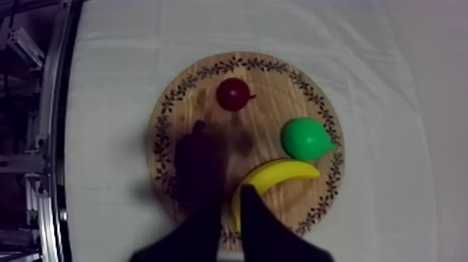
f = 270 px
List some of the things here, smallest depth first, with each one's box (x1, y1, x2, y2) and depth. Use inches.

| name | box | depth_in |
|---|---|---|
| yellow banana | [231, 159, 319, 232] | 14.0 |
| red cherry | [216, 78, 254, 111] | 14.5 |
| purple grape bunch | [174, 120, 226, 214] | 14.7 |
| round wooden board | [148, 52, 344, 250] | 15.8 |

